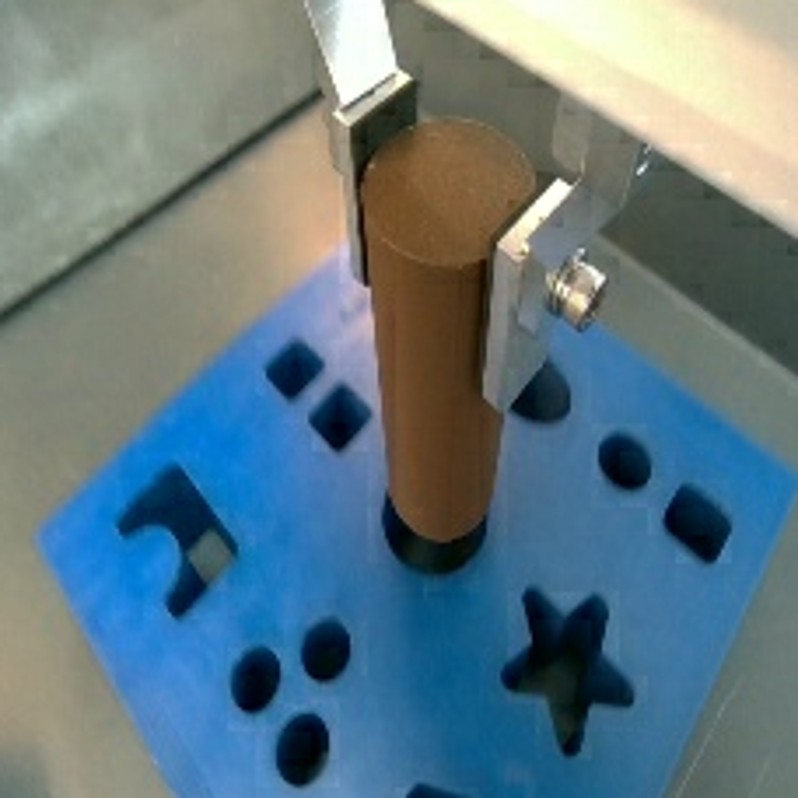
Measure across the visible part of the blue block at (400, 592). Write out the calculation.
Actual size ~ 24.4 cm
Opposite edges: (112, 462), (692, 724)
Apparent size = sqrt((692 - 112)**2 + (724 - 462)**2) = 636 px
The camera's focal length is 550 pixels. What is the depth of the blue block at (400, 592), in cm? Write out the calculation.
Depth = focal length * actual size / apparent size = 550 * 24.4 / 636 = 21.1 cm
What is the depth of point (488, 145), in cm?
12.6
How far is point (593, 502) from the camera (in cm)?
22.4
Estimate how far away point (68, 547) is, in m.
0.223
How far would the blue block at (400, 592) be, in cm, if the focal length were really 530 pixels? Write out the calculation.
Depth = focal length * actual size / apparent size = 530 * 24.4 / 636 = 20.3 cm
